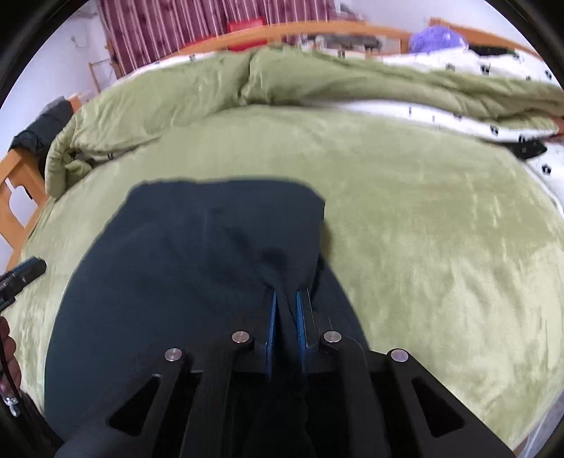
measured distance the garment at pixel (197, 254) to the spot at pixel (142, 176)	36.2 cm
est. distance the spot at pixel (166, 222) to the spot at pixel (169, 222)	0.3 cm
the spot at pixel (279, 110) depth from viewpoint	43.6 cm
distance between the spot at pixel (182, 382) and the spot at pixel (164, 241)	12.2 cm
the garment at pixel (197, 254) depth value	13.6 cm
